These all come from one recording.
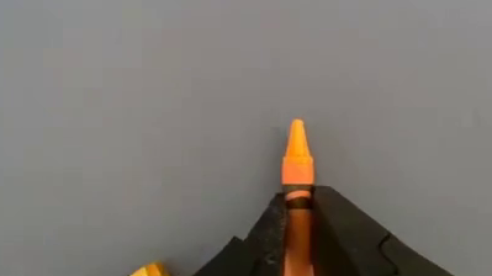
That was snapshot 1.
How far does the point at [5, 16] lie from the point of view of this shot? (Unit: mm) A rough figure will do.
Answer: 109
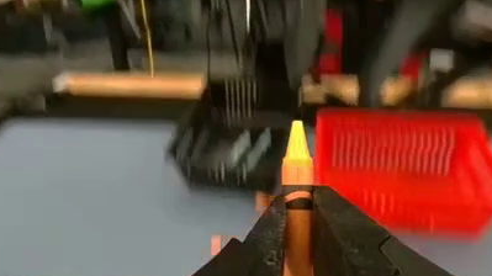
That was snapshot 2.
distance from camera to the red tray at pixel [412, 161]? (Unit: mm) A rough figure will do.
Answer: 405
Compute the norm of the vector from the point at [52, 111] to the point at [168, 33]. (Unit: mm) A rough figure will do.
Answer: 3461
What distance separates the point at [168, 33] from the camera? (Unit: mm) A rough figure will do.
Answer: 3836
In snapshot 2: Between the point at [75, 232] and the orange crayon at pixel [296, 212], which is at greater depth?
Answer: point at [75, 232]
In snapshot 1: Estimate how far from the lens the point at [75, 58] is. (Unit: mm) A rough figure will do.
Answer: 108
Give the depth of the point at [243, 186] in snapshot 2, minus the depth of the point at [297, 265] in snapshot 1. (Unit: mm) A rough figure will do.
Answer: 290
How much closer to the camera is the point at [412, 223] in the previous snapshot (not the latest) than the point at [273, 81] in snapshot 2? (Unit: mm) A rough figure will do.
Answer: 379
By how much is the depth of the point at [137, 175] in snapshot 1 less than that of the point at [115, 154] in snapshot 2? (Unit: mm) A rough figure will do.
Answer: 361
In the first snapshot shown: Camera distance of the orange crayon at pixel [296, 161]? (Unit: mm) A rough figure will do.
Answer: 99
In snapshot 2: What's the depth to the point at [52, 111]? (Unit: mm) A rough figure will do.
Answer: 548
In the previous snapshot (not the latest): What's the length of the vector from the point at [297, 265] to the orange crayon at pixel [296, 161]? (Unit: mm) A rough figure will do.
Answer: 24
